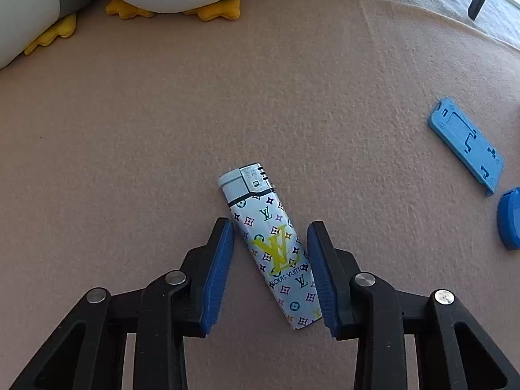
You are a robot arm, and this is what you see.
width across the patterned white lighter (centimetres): 2.3
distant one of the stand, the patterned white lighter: stand
